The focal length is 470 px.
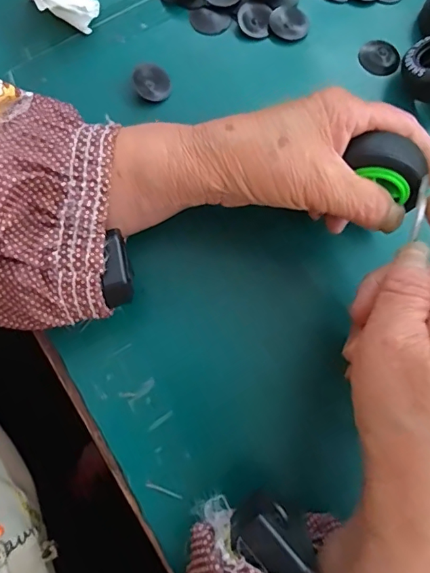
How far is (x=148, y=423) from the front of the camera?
0.257m

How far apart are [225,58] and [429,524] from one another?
11.08 inches

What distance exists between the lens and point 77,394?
262 millimetres

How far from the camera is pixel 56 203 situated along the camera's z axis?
0.210 metres

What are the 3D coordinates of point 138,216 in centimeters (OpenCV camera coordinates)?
(-4.0, -3.7, 24.0)

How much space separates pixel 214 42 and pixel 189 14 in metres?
0.028

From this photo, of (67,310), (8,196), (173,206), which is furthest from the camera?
(173,206)

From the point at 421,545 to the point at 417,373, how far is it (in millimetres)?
55

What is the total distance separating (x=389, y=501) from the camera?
0.185 m

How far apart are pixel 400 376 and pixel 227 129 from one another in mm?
129

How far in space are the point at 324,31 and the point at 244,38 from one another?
0.189 feet

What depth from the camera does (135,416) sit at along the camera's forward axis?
257 millimetres

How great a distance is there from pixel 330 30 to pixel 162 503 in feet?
1.026

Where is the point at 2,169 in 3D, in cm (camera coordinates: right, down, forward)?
(-9.3, -5.1, 19.6)

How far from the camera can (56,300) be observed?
0.698 feet

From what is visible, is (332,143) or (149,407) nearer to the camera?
(332,143)

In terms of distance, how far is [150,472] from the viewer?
253 millimetres

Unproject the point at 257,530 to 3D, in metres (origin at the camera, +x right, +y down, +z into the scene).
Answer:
(0.016, 0.092, 0.203)

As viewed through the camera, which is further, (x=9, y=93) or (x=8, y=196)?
(x=9, y=93)

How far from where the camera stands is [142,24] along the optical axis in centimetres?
30.4

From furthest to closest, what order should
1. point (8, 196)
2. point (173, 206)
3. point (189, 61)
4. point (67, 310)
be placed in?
point (189, 61), point (173, 206), point (67, 310), point (8, 196)

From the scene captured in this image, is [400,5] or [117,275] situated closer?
[117,275]

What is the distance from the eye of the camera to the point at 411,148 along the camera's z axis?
230mm
